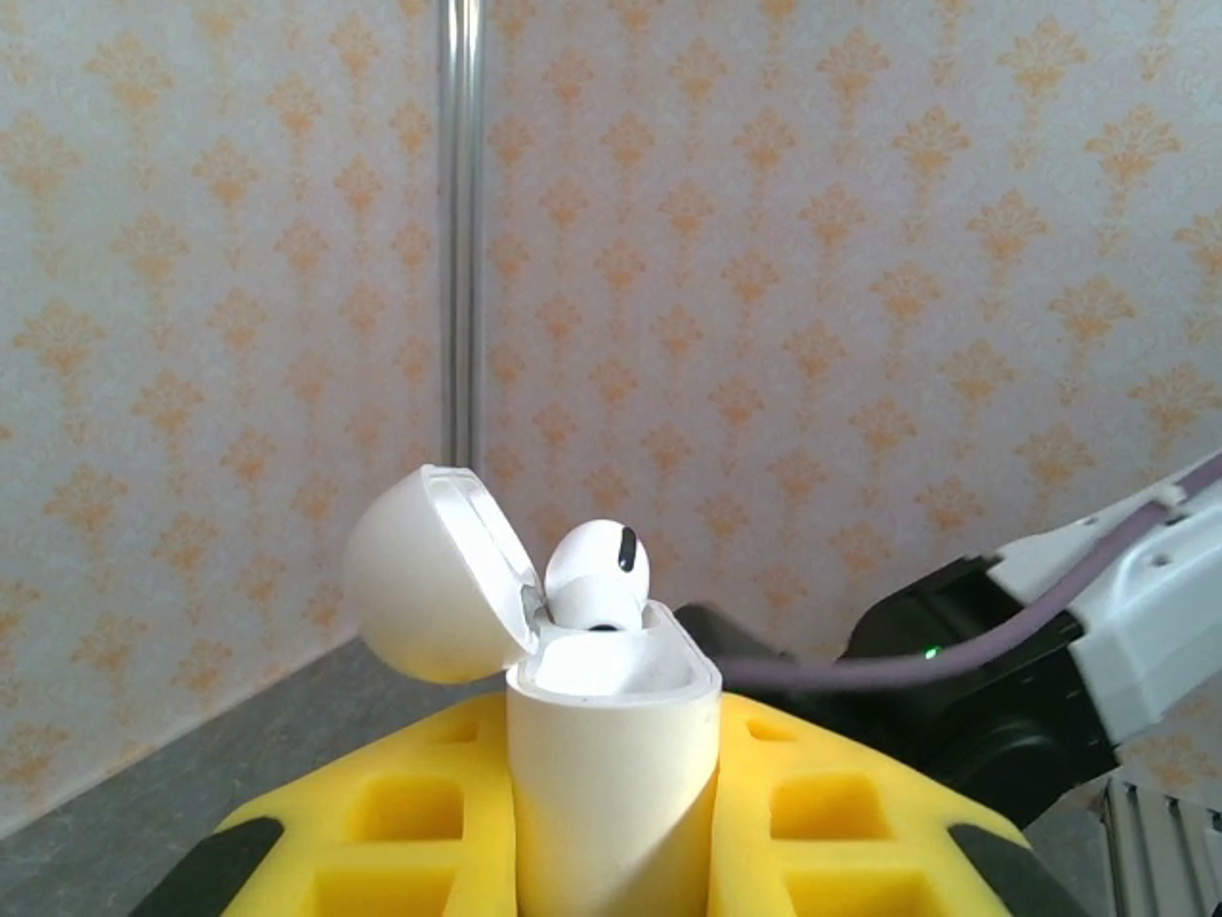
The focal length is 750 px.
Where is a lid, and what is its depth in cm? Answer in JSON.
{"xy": [443, 593], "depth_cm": 6.3}
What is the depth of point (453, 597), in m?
0.063
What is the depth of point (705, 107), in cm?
69.9
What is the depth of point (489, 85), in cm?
80.2
